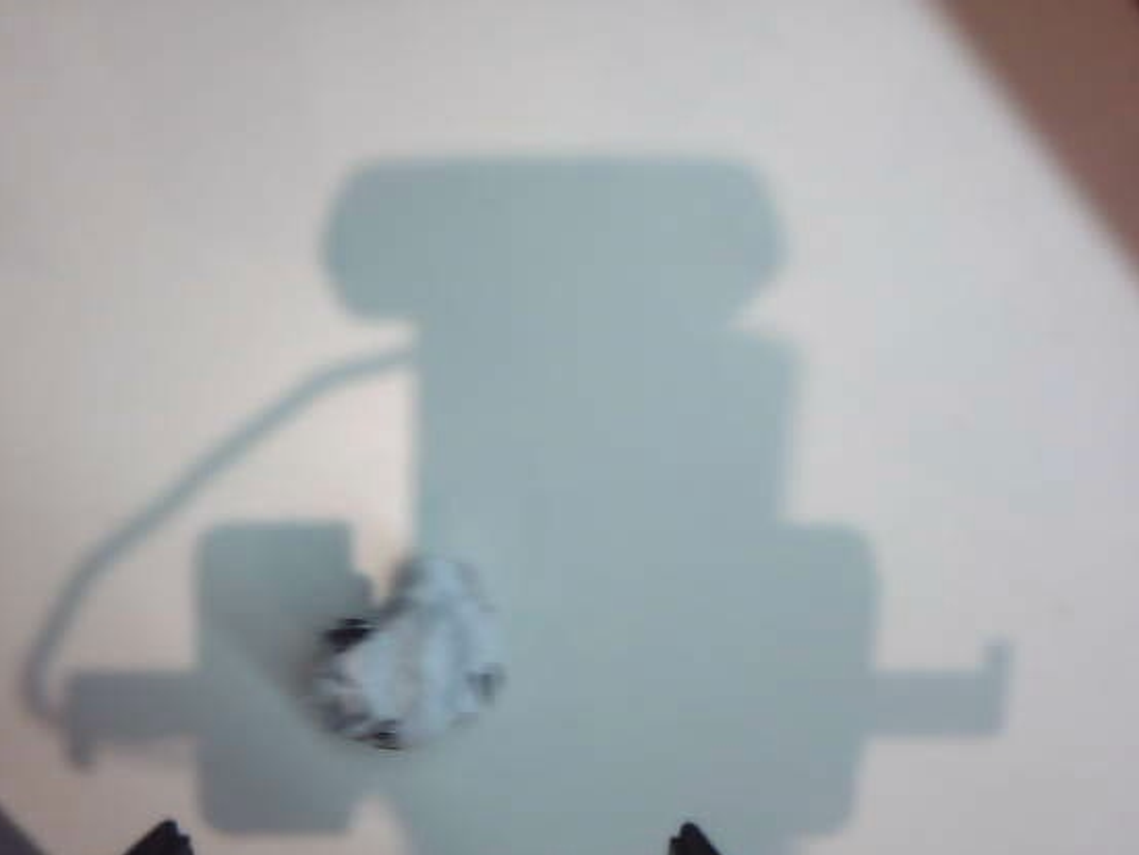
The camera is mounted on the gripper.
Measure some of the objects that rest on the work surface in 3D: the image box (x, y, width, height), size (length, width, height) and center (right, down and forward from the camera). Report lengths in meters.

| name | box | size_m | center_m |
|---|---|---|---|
| crumpled plastic wrapper | [309, 559, 196, 190] | [0.032, 0.028, 0.026] | [-0.030, 0.042, 0.172] |

